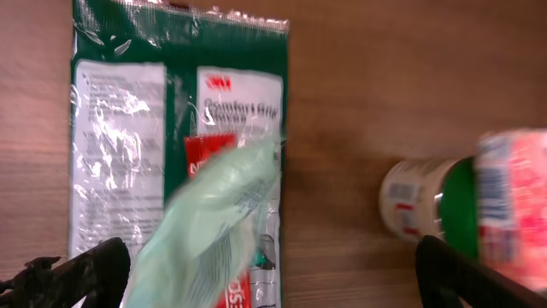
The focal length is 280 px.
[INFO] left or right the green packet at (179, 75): Left.
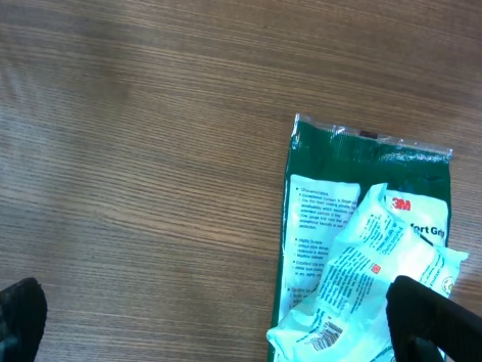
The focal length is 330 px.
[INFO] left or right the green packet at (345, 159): Right.
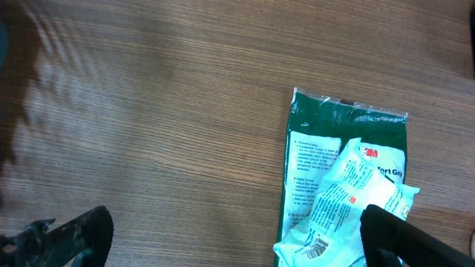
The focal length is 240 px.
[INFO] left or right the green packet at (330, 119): Right.
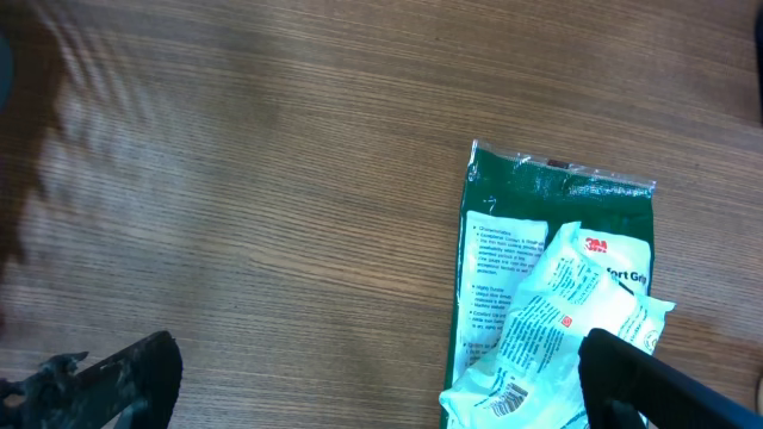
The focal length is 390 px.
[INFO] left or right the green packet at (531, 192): Right.
